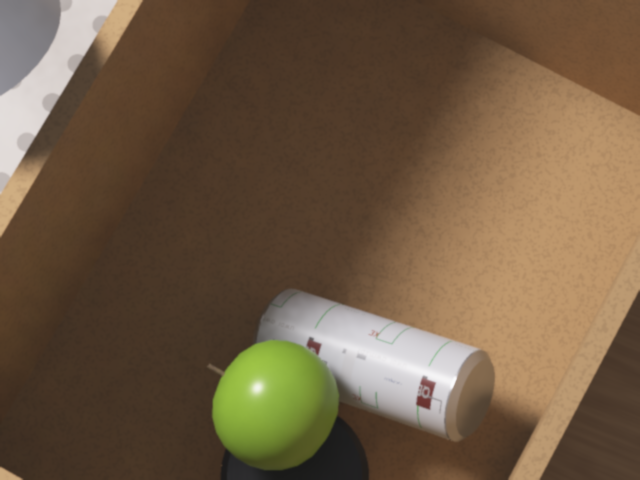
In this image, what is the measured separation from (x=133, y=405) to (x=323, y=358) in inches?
5.17

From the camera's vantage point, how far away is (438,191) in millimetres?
1248

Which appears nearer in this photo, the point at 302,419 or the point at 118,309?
the point at 302,419

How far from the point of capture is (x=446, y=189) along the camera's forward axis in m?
1.249

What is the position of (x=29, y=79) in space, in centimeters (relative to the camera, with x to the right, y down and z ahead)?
(-17.9, -9.9, 127.2)

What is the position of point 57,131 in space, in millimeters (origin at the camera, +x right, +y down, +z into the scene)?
(-131, -54, 1034)

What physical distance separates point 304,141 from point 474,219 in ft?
0.373

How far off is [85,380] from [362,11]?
0.283m

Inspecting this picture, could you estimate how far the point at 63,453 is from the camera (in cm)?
121.5

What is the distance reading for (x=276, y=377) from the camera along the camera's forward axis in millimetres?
1111

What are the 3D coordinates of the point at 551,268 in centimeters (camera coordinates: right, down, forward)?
(13.9, 1.7, 123.6)

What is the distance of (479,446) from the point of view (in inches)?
47.71

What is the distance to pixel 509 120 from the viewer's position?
1258 mm

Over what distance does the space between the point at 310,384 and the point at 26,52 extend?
0.247 m

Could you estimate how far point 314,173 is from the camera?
125.2cm

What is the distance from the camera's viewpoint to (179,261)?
1241 mm

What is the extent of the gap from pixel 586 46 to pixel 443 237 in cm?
14.4

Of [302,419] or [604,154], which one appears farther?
[604,154]

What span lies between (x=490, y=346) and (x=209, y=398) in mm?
169

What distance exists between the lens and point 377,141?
1.256 metres

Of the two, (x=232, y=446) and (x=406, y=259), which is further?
(x=406, y=259)
